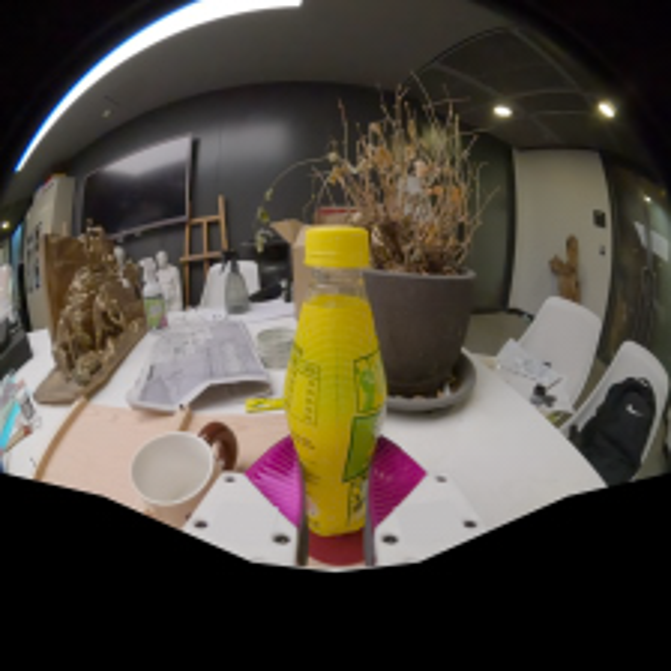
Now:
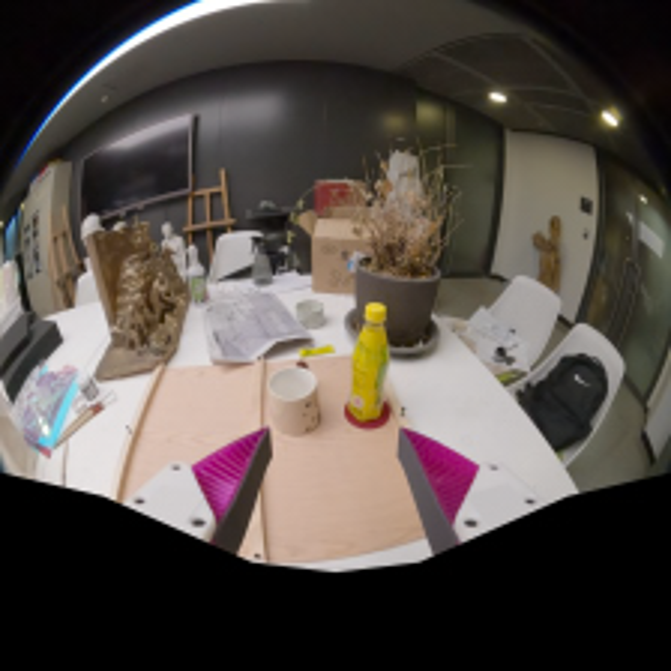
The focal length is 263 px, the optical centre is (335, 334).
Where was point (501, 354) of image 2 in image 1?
[540, 394]
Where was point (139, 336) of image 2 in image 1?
[67, 359]
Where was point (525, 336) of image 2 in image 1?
[562, 369]
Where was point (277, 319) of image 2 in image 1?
[231, 353]
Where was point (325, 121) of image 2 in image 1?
[327, 145]
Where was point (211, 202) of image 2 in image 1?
[208, 231]
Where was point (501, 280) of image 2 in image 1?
[520, 313]
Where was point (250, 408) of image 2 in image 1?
hidden
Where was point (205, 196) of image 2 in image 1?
[202, 224]
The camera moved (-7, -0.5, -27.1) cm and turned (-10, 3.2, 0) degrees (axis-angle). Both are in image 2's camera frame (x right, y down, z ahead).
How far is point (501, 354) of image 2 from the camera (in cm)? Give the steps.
Match in image 1: (540, 394)
Lens distortion: too large to triangulate
Estimated depth ~ 106.0 cm
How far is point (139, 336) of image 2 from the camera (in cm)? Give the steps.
Match in image 1: (67, 359)
Lens distortion: too large to triangulate
Estimated depth ~ 56.1 cm
